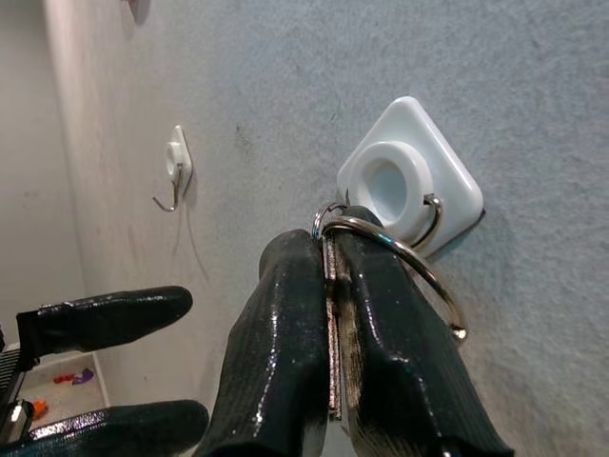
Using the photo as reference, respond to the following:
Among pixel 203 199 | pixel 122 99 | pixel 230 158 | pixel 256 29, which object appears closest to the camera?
pixel 256 29

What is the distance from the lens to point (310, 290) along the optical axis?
67 millimetres

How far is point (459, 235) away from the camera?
101mm

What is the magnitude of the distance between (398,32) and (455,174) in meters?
0.04

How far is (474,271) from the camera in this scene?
99 mm

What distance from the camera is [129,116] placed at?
0.42 m

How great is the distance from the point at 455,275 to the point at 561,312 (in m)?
0.03

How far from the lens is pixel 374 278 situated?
7.4 cm

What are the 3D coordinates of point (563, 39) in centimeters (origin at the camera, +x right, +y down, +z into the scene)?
(5.2, -3.6, 7.7)

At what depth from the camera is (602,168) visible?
7.3 cm

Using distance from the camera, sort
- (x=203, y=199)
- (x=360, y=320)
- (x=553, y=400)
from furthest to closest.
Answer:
(x=203, y=199) → (x=553, y=400) → (x=360, y=320)

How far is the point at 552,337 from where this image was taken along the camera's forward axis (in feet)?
0.28

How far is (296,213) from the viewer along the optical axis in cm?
16.5

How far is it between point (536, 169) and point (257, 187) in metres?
0.13

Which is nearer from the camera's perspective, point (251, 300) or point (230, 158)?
point (251, 300)

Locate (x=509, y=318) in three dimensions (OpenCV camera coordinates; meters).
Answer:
(0.050, 0.024, 0.093)

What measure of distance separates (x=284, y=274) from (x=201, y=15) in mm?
208

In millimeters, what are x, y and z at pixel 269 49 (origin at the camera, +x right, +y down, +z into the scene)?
(-15, -74, 165)

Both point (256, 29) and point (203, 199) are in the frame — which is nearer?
point (256, 29)

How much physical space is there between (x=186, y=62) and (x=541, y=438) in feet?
0.87

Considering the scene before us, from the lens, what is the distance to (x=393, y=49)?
0.11 metres

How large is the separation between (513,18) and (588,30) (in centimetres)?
1.6

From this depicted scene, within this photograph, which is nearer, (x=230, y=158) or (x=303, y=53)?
(x=303, y=53)
